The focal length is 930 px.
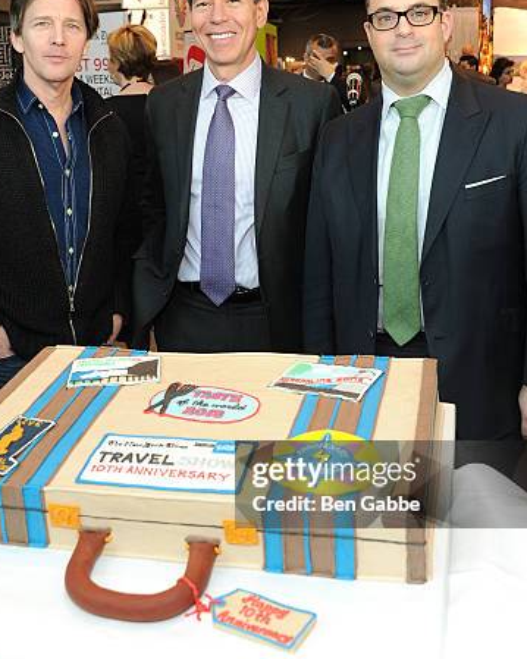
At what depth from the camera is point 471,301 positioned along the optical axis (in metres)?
1.90

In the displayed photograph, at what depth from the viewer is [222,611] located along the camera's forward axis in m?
0.89

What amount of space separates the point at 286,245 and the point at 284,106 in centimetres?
34

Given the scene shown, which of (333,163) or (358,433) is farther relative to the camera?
(333,163)

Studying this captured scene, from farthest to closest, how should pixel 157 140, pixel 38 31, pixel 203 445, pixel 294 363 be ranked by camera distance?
pixel 157 140 > pixel 38 31 > pixel 294 363 > pixel 203 445

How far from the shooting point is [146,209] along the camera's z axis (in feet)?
7.71

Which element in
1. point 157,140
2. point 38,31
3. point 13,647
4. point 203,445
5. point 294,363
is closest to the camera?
point 13,647

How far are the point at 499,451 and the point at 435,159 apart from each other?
0.66 meters

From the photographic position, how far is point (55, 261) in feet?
6.41

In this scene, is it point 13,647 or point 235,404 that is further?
point 235,404

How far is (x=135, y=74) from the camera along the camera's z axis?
3.87 m

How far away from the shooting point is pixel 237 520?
943mm

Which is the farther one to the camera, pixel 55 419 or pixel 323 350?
pixel 323 350

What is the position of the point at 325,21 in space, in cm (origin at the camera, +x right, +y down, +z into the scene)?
(233, -1167, 3528)

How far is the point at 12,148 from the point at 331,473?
1214 mm

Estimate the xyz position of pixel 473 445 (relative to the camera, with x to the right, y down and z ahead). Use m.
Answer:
(0.44, 0.25, 1.97)

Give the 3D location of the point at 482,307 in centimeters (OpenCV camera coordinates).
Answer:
(45, -5, 191)

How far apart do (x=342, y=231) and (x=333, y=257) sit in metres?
0.07

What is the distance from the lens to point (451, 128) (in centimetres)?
189

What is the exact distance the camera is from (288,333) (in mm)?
2242

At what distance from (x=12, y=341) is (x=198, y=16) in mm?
869

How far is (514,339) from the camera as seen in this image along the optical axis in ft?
6.53

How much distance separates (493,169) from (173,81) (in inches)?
36.1
